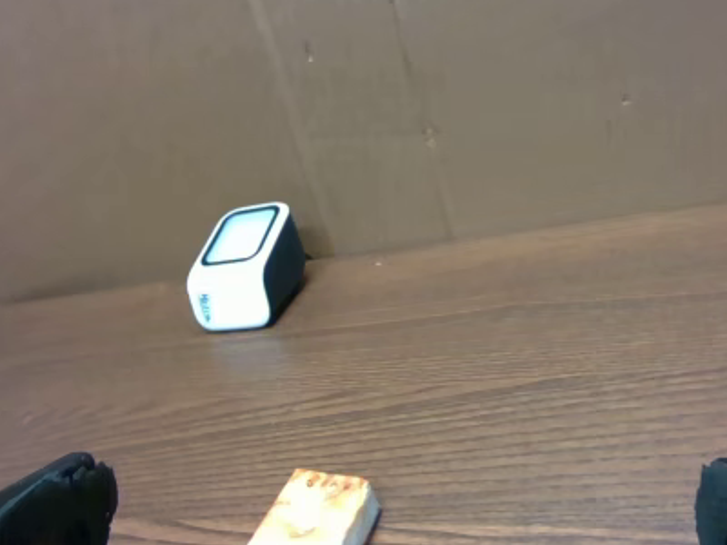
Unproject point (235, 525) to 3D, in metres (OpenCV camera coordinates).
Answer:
(-0.076, 0.153, 0.364)

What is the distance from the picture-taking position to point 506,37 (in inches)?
21.26

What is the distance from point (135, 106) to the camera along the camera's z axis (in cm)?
70.7

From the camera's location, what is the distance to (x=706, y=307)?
1.340 ft

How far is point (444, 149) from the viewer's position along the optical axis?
0.611 metres

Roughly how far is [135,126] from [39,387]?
311 mm

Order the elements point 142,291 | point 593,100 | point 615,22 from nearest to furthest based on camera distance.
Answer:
point 615,22 < point 593,100 < point 142,291

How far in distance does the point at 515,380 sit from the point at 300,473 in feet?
0.518

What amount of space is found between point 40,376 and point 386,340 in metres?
0.389

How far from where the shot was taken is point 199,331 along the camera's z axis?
0.635 meters

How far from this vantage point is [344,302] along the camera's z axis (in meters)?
0.595

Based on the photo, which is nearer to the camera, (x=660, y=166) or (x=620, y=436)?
(x=620, y=436)

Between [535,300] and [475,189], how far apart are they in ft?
0.574

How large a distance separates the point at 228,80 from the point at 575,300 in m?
0.435

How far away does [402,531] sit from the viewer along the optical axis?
12.59 inches

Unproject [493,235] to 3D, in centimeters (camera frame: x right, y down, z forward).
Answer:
(14.4, -4.1, 63.8)

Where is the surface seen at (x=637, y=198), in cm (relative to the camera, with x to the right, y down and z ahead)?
(27.7, -7.5, 57.2)

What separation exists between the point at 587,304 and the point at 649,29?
0.255 metres

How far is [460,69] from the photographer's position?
56.8cm

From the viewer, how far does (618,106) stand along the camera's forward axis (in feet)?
1.761

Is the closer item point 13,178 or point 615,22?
point 615,22

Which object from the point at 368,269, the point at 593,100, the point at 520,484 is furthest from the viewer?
the point at 368,269
